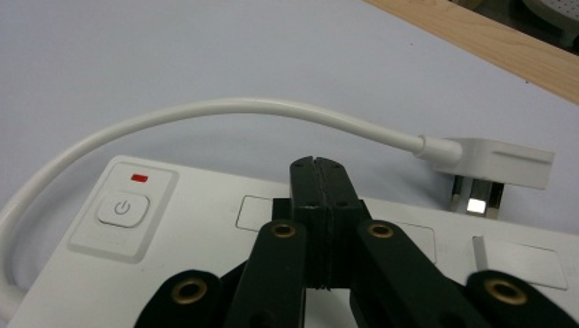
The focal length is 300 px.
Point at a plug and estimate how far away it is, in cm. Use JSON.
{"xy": [497, 163], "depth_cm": 11.7}
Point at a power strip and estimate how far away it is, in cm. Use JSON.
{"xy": [170, 219], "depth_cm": 11.2}
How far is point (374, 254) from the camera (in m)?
0.063
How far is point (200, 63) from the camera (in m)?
0.200
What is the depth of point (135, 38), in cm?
21.4
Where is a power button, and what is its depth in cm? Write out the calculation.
Position in the image: (123, 208)
Edges: (119, 226), (126, 192)
Size in the image = √((126 - 119)² + (226 - 192)²) = 35 px
Actual size ≈ 1.3 cm
Distance = focal length × actual size / size in the image = 300 × 1.3 / 35 = 11.1 cm
